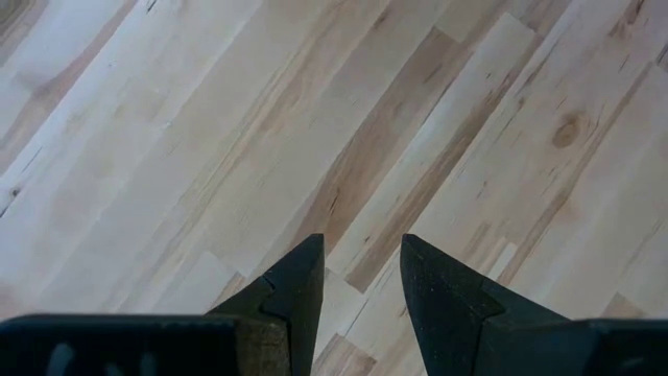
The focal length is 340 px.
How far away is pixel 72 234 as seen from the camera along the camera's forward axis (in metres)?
0.29

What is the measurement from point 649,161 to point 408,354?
0.28 metres

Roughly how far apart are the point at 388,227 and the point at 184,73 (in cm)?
22.3

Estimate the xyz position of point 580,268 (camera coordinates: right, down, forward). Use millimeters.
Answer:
(217, 69, 297)

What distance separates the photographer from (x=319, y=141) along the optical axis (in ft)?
0.97

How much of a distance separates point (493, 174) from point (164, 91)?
29.8 cm

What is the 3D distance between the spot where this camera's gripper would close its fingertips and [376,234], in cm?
18.7

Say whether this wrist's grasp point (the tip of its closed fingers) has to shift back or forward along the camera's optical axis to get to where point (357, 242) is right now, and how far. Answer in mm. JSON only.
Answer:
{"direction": "forward", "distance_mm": 184}

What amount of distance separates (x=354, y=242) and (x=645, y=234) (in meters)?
0.26

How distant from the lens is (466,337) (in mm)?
66

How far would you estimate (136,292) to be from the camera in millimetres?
287

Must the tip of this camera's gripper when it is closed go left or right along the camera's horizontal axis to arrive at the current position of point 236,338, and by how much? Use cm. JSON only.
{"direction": "left", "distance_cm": 2.0}

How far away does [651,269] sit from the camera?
0.30m

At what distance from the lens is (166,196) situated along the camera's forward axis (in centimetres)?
29.1

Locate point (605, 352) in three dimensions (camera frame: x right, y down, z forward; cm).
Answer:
(3.0, 1.8, 3.7)

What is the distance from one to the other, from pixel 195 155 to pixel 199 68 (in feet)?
0.25

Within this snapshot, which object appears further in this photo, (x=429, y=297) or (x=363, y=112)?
(x=363, y=112)

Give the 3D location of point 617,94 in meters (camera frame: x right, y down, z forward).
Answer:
(0.255, -0.088, 0.303)

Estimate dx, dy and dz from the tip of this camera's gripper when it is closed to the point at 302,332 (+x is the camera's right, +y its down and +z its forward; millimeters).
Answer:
(-17, 9, -44)

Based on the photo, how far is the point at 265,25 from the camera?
297mm

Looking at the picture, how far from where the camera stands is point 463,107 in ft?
0.98

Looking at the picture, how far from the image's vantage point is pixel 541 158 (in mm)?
300

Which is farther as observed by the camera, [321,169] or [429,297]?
[321,169]

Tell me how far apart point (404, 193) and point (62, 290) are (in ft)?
1.00
